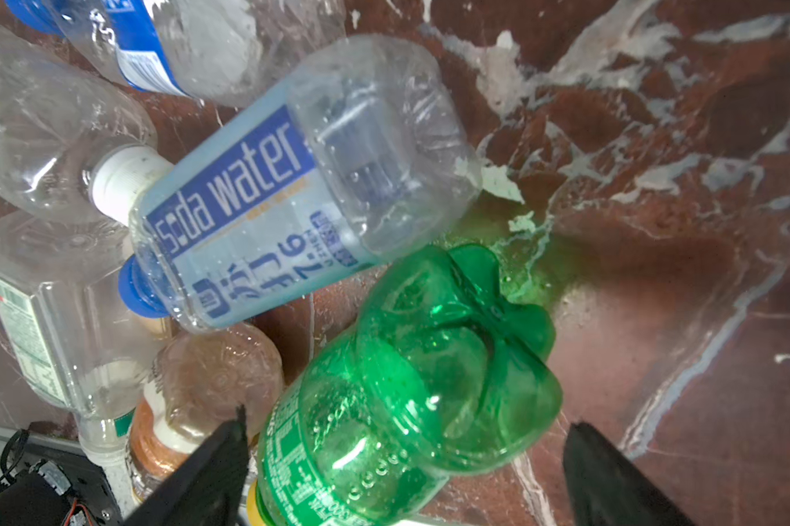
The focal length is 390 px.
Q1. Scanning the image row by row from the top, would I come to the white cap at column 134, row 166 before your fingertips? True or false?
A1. True.

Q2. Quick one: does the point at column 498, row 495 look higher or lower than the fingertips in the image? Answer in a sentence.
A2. In the image, the point at column 498, row 495 appears lower than the fingertips.

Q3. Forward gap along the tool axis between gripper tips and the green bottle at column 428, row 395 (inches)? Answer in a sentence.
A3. Projected onto the approach axis, the distance from the fingertips to the green bottle at column 428, row 395 comes to 0.3 inches.

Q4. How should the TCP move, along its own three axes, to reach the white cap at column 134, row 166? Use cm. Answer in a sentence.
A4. The TCP reaches the white cap at column 134, row 166 after a tool-frame translation of 10.5 centimetres to the left, 3.4 centimetres up and 8.9 centimetres forward.

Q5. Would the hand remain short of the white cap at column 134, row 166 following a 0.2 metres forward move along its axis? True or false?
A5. False.

